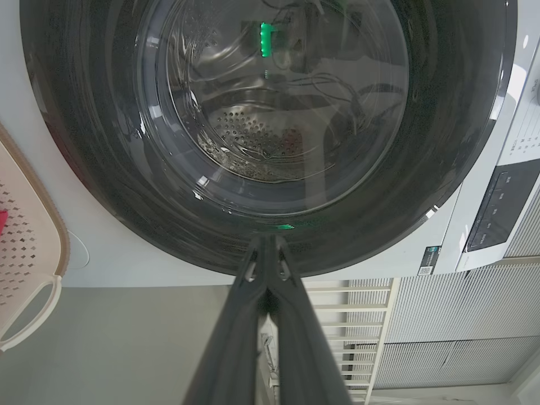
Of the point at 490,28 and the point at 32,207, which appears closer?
the point at 490,28

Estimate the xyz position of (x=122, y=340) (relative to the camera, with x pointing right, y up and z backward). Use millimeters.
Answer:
(-447, -418, -802)

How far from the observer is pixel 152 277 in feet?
1.499

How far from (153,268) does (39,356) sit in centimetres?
34.9

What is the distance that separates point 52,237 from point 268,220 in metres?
0.335

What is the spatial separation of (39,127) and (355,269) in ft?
1.647

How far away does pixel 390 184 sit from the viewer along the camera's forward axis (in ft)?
1.163

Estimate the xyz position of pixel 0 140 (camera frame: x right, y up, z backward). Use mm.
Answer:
(-348, 80, -347)

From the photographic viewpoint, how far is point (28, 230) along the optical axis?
40.9 cm

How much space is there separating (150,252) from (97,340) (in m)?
0.461

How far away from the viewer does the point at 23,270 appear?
405 mm

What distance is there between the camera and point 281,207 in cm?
42.1

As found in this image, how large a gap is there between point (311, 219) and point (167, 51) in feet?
0.940

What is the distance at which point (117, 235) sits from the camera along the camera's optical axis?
42.9 cm

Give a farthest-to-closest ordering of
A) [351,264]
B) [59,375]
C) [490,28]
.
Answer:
[59,375] → [351,264] → [490,28]

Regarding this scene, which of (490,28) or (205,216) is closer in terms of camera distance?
(490,28)

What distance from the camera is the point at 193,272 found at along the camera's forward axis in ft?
1.460

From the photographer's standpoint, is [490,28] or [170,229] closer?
[490,28]

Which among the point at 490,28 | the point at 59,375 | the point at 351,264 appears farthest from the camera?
the point at 59,375

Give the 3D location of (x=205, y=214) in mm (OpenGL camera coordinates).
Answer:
(-96, -17, -409)

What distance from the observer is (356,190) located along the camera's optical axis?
382 millimetres

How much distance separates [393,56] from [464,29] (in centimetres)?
6.8

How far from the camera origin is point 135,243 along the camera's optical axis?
43.2 centimetres
